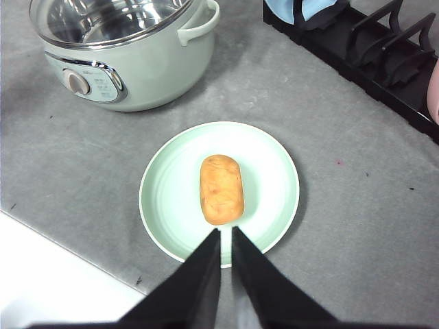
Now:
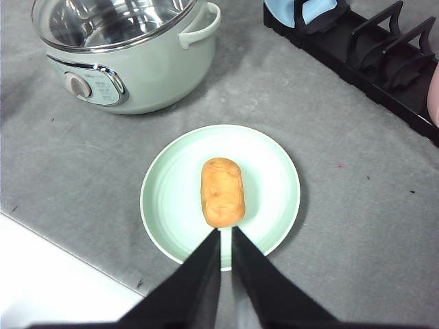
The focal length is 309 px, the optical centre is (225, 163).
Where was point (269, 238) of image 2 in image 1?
[268, 235]
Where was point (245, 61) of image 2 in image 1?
[245, 58]
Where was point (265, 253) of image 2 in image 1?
[264, 250]
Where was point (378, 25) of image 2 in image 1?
[378, 21]
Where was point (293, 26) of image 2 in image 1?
[292, 22]
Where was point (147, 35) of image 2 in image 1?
[146, 32]
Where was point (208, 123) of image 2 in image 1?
[207, 120]
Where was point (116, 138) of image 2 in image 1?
[115, 135]
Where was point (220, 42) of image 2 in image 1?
[219, 39]
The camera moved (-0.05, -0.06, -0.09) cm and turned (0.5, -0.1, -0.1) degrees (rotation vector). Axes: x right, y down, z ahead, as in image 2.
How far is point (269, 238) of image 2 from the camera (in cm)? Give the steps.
Same point in image 1: (268, 235)
Lens distortion: small
Without the rotation = (268, 235) rotated by (-0.5, 0.1, 0.1) degrees = (269, 238)
Shift in x = 269 - 269 = 0 px, too small to triangulate
Depth ≈ 36.3 cm
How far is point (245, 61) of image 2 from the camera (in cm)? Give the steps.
Same point in image 1: (245, 58)
Lens distortion: small
Without the rotation = (245, 58) rotated by (-0.5, 0.1, 0.1) degrees = (246, 61)
Shift in x = 246 - 245 = 1 px, too small to triangulate
Depth ≈ 53.2 cm
